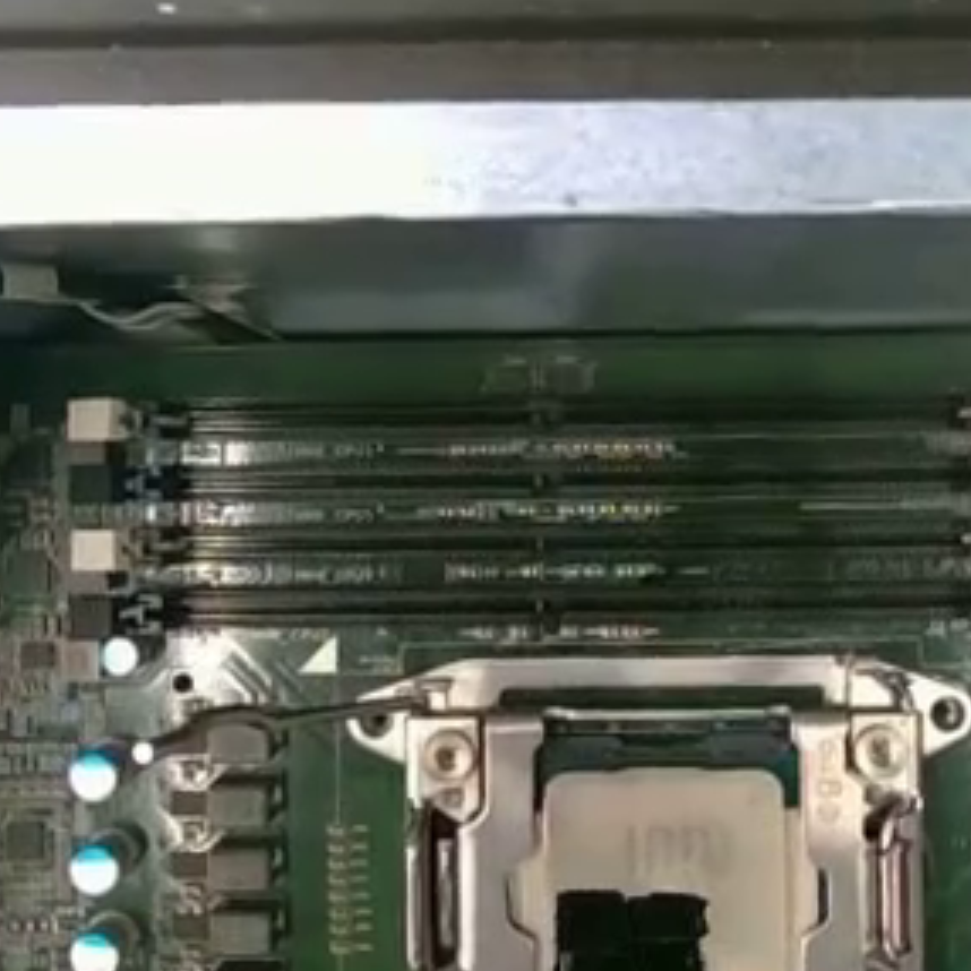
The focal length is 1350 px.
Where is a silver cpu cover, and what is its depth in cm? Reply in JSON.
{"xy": [745, 782], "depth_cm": 21.4}
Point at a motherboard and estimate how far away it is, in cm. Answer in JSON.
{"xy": [66, 653], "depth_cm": 22.1}
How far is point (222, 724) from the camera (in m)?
0.220
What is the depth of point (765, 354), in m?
0.221
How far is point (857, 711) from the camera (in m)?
0.217
